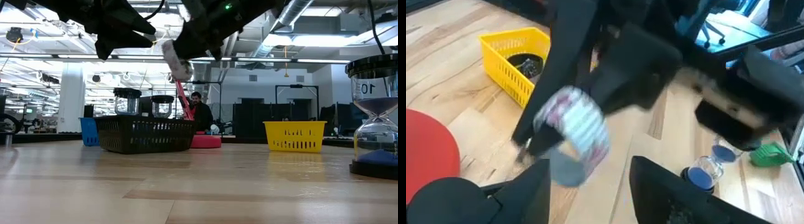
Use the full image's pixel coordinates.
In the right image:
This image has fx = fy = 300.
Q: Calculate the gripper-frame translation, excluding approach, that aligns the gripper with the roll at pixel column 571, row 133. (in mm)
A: 8 left / 5 up
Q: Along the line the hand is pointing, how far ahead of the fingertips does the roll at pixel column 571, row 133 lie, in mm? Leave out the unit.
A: 21
